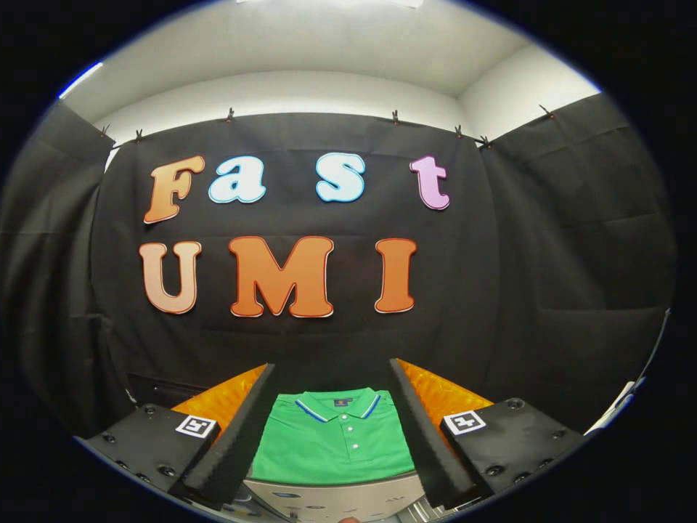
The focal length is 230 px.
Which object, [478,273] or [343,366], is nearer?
[343,366]

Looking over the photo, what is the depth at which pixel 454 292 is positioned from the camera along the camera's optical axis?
36.03 inches

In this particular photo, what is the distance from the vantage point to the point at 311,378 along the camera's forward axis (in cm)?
79.8

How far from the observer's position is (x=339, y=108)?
981mm

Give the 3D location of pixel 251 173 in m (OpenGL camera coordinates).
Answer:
(-0.379, 0.403, -0.812)

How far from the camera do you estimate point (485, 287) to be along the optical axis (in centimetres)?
94.8

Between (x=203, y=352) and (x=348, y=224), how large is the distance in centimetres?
81.9

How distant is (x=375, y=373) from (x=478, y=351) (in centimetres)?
52.7

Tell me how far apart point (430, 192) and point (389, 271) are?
0.448 metres

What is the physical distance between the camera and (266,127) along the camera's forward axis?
2.759 ft

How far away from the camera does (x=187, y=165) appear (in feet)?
2.475

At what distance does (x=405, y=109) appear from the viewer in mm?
1078

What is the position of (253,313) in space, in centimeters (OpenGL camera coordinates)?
(-33.7, -21.3, -77.0)

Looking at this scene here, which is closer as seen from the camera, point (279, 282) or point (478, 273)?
point (279, 282)

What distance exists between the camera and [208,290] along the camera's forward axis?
0.744 m

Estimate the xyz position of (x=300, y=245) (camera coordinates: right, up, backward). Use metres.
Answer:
(-0.169, 0.064, -0.812)

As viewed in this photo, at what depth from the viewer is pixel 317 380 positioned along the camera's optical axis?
80.1 cm

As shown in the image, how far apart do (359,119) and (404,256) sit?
0.785 metres

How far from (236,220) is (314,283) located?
0.398 meters

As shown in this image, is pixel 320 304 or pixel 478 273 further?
pixel 478 273

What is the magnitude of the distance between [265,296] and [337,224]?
0.394 metres
